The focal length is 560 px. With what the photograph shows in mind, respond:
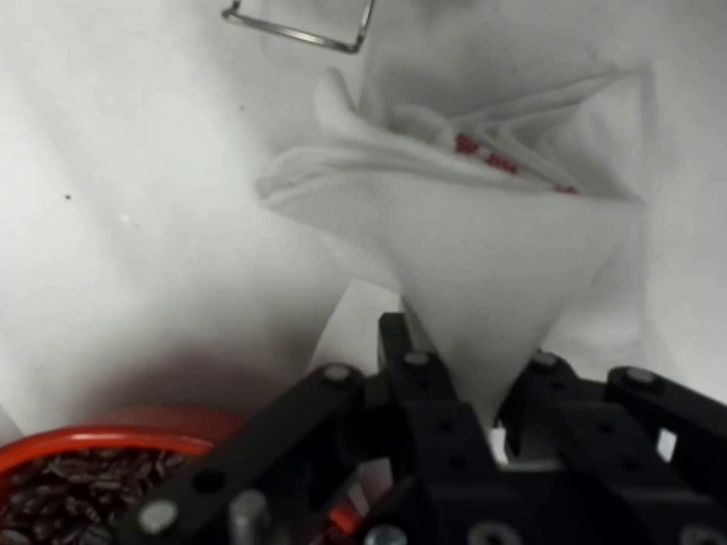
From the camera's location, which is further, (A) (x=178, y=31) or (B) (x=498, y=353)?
(A) (x=178, y=31)

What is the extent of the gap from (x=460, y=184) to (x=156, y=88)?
10.1 cm

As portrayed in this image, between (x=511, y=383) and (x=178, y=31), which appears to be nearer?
(x=511, y=383)

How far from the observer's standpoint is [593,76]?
0.17 meters

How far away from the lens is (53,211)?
0.619 feet

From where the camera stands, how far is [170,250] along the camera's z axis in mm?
194

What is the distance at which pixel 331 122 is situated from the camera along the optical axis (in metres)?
0.16

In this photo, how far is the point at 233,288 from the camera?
0.654 feet

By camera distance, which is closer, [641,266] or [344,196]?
[344,196]

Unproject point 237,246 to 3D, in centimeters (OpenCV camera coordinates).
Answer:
(-4.4, -0.9, 19.3)

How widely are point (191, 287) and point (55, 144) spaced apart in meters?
0.07

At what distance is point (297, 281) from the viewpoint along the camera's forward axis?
0.20 m

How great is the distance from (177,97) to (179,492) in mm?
128

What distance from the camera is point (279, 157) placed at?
0.17 metres

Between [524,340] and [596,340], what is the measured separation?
69 millimetres

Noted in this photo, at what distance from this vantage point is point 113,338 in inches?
8.22

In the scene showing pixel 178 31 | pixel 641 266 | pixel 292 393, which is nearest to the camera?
pixel 292 393

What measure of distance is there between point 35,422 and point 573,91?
23.6 centimetres

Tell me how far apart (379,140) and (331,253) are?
5.2cm

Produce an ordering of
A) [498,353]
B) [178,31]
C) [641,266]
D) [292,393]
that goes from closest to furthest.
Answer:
[292,393] → [498,353] → [178,31] → [641,266]

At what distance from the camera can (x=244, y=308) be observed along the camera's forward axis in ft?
0.66

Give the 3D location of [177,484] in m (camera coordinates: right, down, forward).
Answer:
(-0.030, 0.034, 0.089)

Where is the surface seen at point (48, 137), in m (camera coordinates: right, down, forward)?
(-0.103, -0.044, 0.178)
